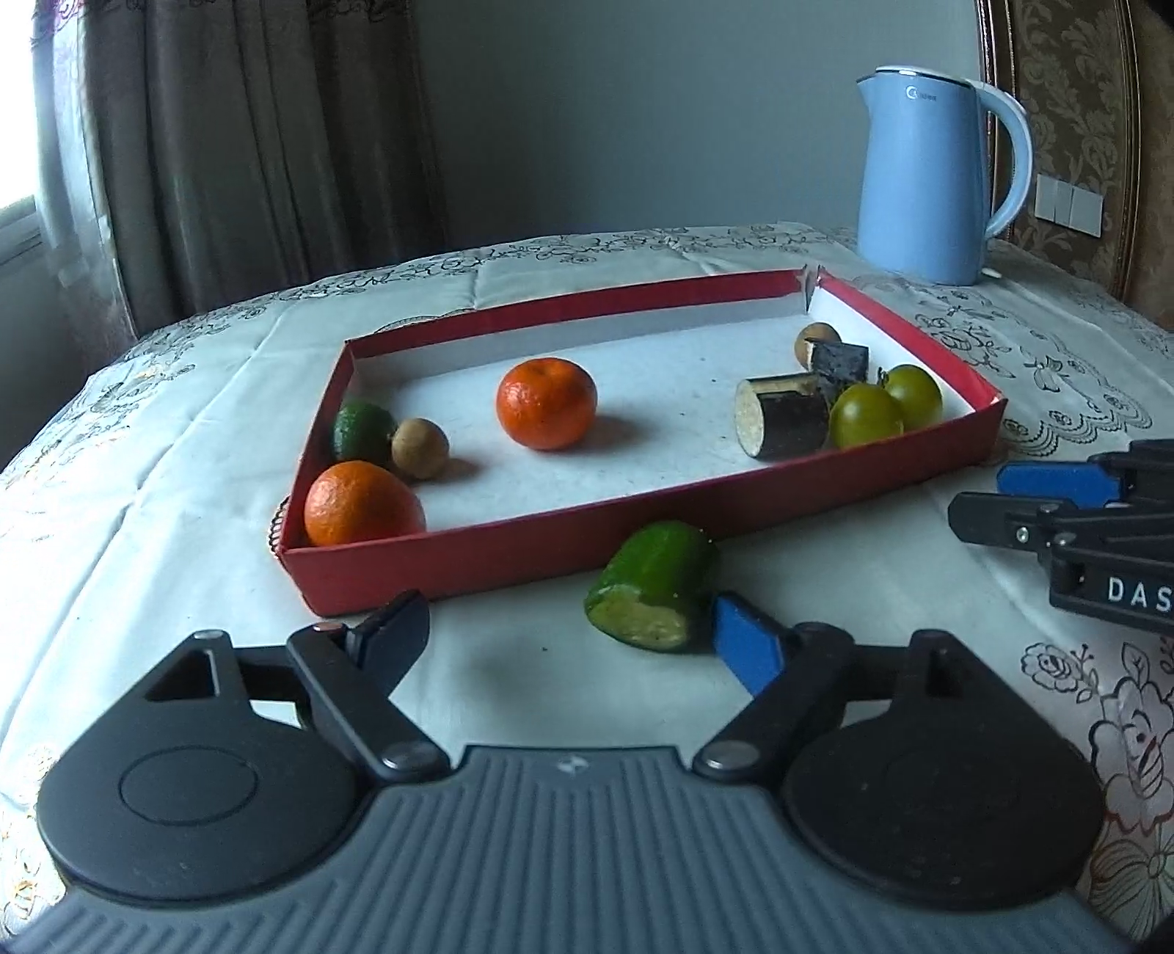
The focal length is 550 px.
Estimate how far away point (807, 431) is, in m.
0.21
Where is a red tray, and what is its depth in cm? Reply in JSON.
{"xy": [703, 319], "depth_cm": 33.9}
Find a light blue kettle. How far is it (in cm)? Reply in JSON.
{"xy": [927, 223], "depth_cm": 42.3}
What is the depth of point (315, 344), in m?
0.40
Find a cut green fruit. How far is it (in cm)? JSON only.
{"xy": [650, 597], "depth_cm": 14.2}
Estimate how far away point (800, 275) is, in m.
0.34
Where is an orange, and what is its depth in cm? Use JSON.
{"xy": [548, 395], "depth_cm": 22.8}
